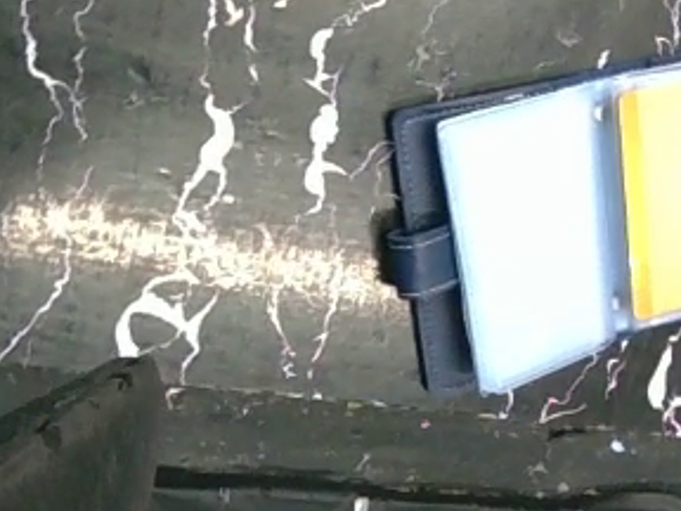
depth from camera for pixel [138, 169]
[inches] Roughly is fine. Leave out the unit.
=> 12
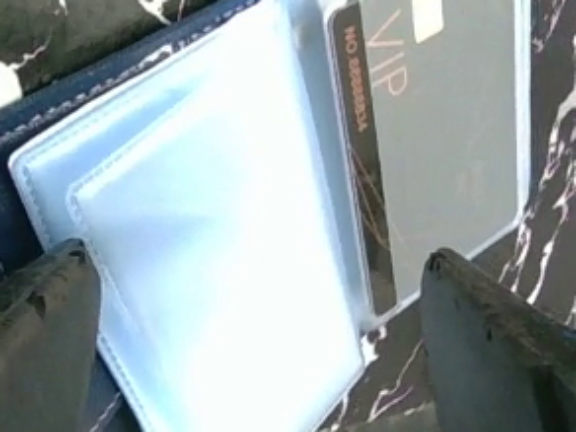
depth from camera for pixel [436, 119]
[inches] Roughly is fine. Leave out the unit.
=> 8
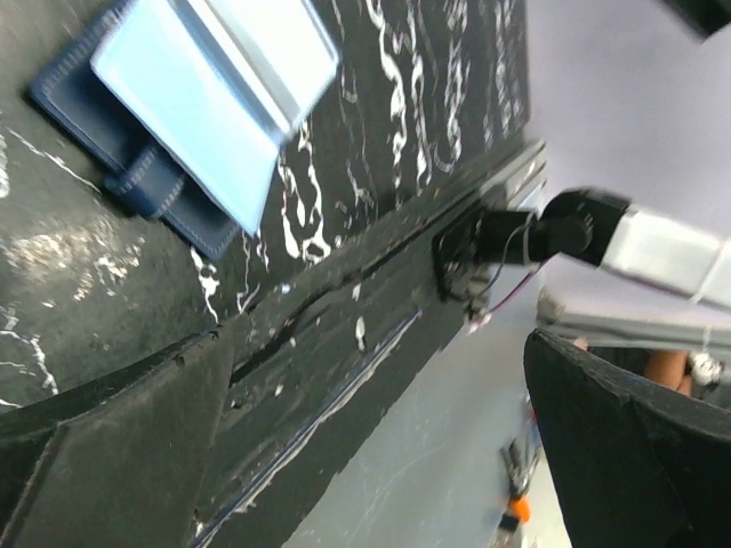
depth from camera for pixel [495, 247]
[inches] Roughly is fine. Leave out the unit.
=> 20
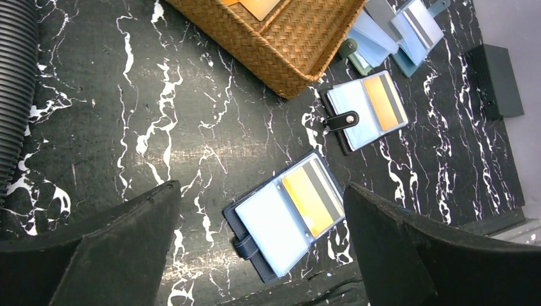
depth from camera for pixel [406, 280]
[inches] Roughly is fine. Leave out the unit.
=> 3
